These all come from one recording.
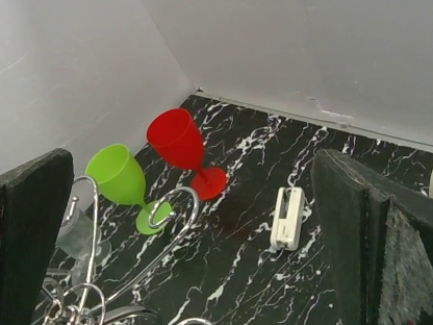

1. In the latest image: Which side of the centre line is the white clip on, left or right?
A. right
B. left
A
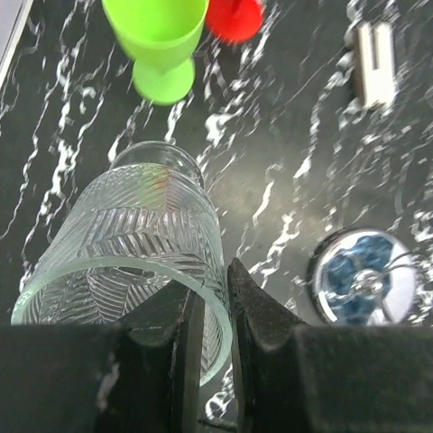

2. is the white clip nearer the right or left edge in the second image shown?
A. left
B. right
B
